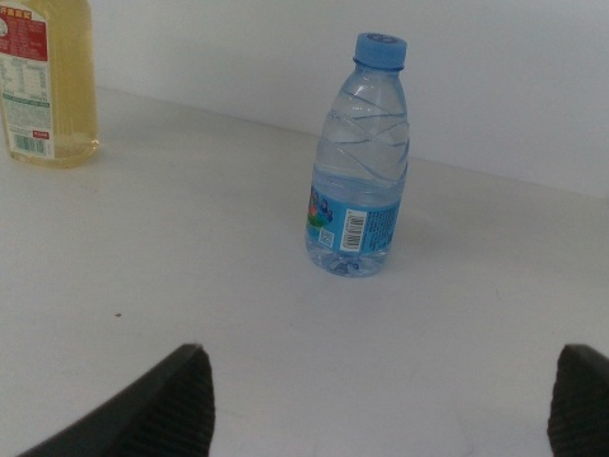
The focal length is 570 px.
Image vertical correction to aim the jaws at the blue cap:
Up
Image vertical correction to aim the jaws at the yellow juice bottle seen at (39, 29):
Up
jaw tips to the blue cap forward along the gripper's pointing direction:
27 centimeters
the yellow juice bottle side relative to gripper (left/right):
Left
the yellow juice bottle forward distance from tips along the approach axis:
34 centimeters
